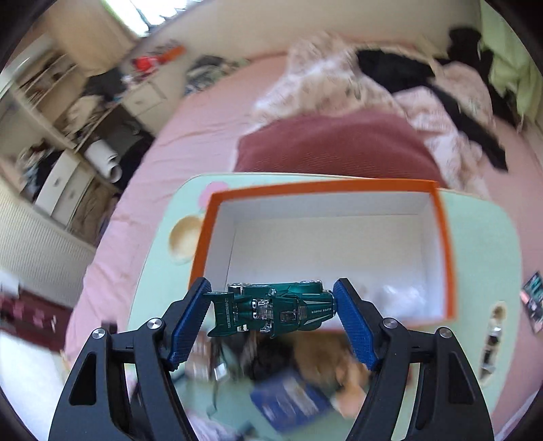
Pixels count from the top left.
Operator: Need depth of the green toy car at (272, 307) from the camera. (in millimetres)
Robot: 101 millimeters
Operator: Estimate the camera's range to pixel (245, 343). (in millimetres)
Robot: 188 millimeters
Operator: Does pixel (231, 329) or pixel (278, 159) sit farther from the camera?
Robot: pixel (278, 159)
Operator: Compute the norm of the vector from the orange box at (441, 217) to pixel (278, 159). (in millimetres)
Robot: 230 millimeters
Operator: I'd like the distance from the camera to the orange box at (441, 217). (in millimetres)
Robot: 151 millimeters
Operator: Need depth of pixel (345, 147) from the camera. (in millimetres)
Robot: 272 millimeters
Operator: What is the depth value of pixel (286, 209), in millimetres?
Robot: 235 millimeters
